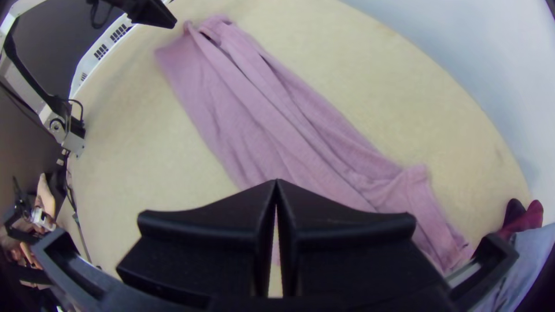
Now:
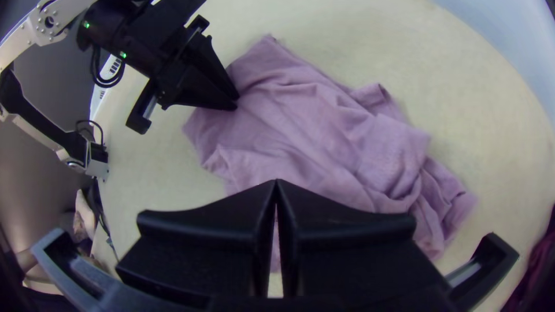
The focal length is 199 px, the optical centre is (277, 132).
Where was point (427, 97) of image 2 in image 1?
[374, 101]
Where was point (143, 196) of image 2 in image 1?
[118, 169]
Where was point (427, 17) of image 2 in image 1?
[386, 42]
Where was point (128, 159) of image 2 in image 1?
[107, 134]
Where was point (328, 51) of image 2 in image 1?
[298, 60]
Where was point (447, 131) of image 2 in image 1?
[389, 127]
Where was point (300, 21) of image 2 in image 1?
[280, 34]
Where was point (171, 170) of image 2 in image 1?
[150, 144]
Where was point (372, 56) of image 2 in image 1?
[333, 67]
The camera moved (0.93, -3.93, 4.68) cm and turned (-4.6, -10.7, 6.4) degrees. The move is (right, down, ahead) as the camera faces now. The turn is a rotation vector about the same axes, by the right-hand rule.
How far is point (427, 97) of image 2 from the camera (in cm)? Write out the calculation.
Match in image 1: (374, 101)
Lens distortion: too large to triangulate
Depth by eye: about 15.8 cm
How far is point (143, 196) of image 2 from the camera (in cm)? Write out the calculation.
Match in image 1: (118, 169)
Lens distortion: too large to triangulate
Depth by eye: about 26.9 cm
